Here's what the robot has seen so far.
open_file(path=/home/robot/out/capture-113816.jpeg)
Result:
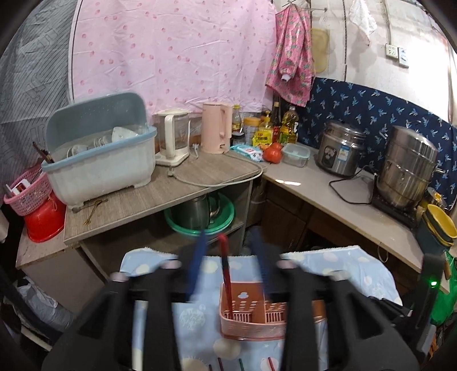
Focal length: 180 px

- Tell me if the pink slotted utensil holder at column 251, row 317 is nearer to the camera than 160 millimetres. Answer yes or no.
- no
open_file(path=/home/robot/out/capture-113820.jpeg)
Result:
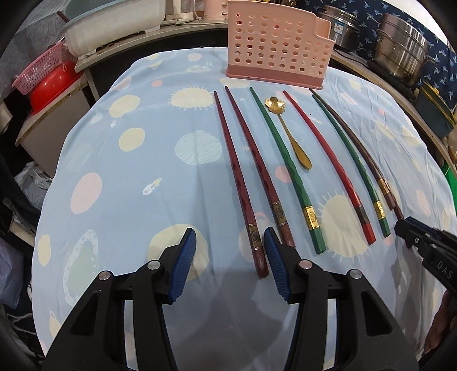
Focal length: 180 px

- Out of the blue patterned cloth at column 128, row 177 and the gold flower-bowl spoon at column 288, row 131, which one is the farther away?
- The more distant is the gold flower-bowl spoon.
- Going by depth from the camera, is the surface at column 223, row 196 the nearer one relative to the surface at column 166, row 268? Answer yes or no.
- no
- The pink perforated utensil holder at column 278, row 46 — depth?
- Roughly 207 millimetres.
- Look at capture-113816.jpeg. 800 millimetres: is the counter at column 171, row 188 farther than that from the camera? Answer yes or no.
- no
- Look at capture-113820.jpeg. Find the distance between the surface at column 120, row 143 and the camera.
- 171 millimetres.
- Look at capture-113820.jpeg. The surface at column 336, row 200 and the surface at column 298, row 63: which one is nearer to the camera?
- It looks like the surface at column 336, row 200 is nearer.
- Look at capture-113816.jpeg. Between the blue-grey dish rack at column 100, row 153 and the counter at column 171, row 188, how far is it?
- roughly 262 millimetres
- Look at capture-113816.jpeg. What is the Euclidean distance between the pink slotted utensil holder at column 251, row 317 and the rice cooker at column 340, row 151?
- Estimated: 788 millimetres.
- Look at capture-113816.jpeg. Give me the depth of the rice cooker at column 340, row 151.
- I'd say 716 millimetres.
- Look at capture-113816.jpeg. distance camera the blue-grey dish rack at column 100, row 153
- That's 387 millimetres.
